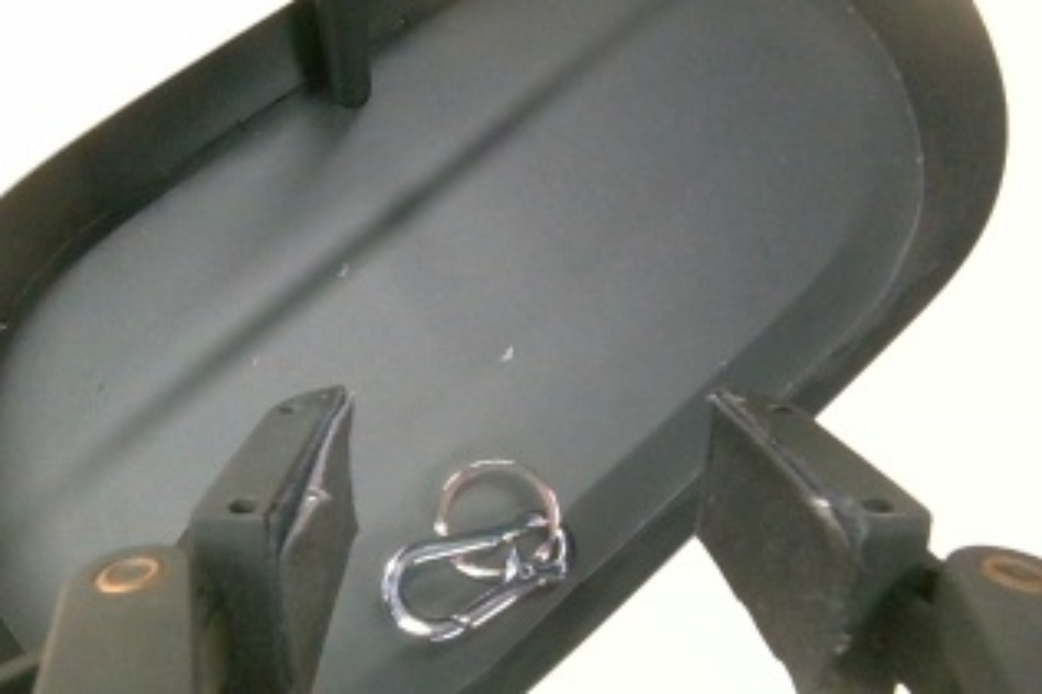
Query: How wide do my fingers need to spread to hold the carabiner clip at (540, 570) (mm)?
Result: 22
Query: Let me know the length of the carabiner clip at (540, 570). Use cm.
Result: 4.6
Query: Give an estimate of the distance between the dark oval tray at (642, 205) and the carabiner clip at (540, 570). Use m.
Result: 0.106
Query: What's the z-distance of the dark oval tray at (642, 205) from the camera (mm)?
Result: 203
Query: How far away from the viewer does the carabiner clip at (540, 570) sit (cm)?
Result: 17.7
